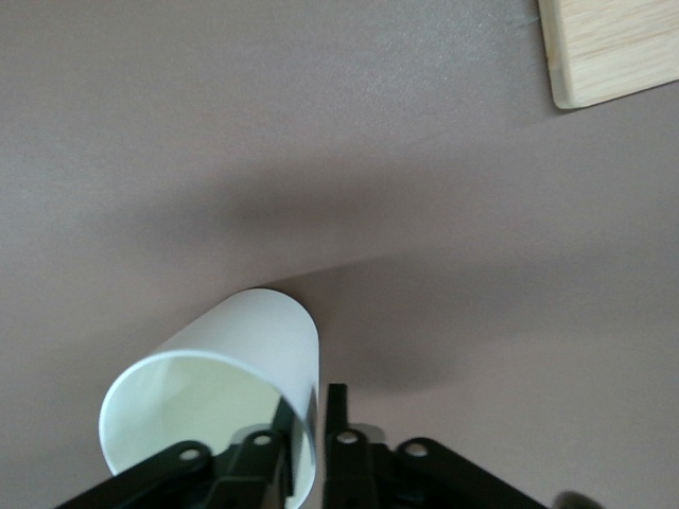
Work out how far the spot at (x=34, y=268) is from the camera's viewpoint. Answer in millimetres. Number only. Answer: 217
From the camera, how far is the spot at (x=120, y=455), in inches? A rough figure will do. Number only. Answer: 6
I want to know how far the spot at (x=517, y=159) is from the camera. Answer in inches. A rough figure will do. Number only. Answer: 7
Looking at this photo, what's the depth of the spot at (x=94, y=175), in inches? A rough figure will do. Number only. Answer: 8
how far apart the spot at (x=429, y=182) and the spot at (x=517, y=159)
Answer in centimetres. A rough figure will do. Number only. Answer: 4
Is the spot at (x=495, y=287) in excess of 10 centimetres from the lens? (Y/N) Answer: Y.
